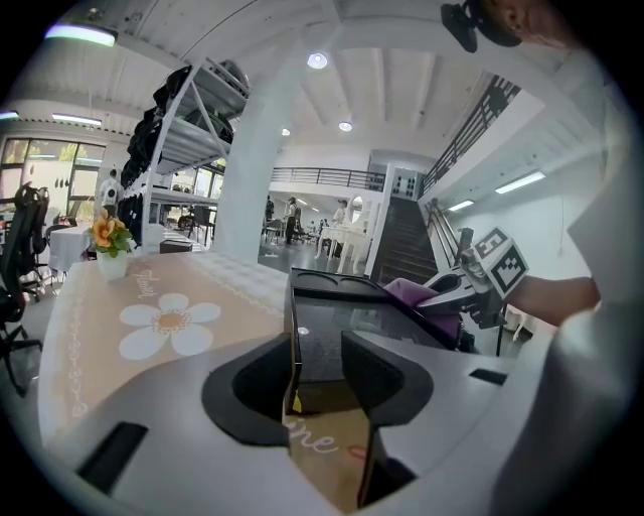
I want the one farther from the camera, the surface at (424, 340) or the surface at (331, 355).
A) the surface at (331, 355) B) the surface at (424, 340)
B

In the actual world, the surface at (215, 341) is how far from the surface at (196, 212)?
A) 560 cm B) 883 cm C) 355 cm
C

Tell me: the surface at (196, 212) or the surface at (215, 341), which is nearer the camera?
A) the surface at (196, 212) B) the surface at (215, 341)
B

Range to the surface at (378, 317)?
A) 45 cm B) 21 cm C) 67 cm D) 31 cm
B

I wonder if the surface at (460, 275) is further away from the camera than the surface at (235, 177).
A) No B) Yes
A

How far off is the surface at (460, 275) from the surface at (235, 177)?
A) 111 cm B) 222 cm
A

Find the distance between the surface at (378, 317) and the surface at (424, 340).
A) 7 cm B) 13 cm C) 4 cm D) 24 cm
A

